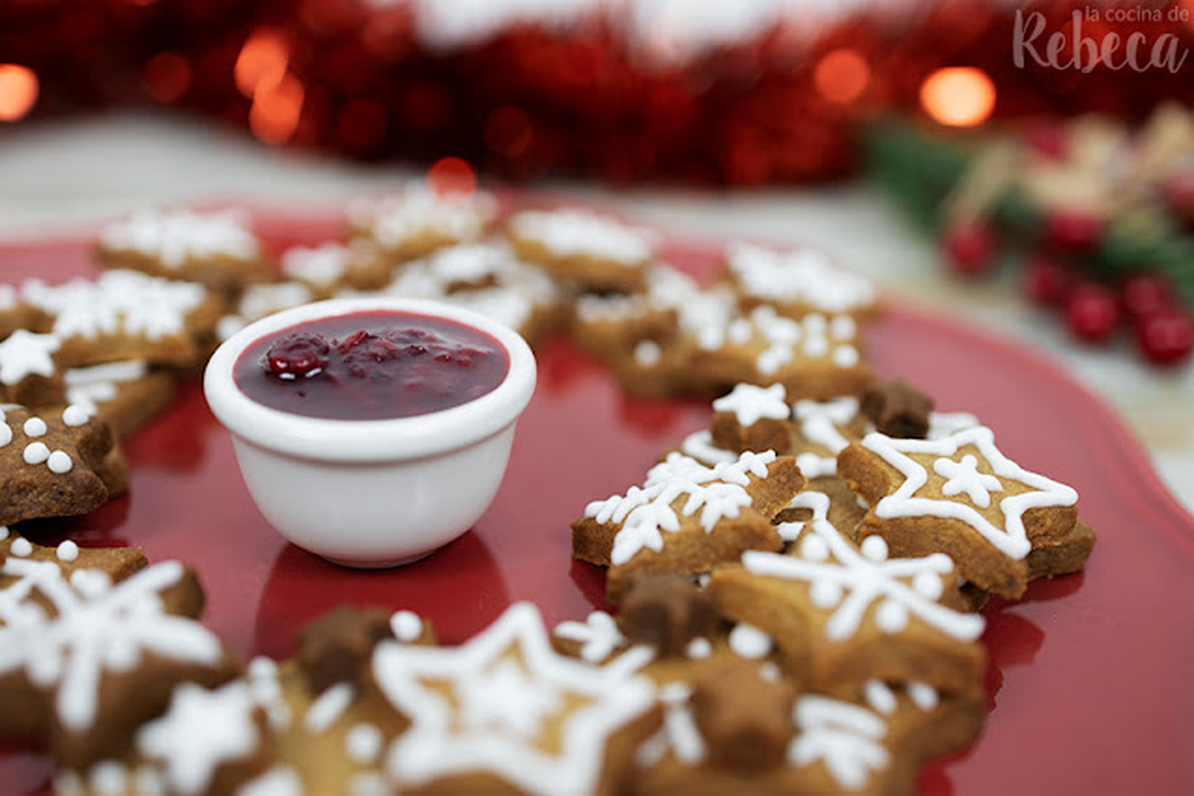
**Question:** How far from the camera would you say the red jam is? Tell me briefly.
**Answer:** Close to 0.325 meters.

**Question:** The point at (434, 215) nearer to the lens than the point at (135, 535)? Reply YES or NO.
**Answer:** NO

**Question:** Depth of the white ceramic ramekin from the viewer? Answer in a sentence.
**Answer:** That's 0.306 meters.

**Question:** how far away is the gingerbread star cookie located at (854, 610) from the camera in this shot
Answer in a sentence.
**Answer:** I'd estimate 0.293 meters.

**Question:** camera to the point at (163, 385) longer than camera to the point at (398, 529)? Reply YES or NO.
**Answer:** YES

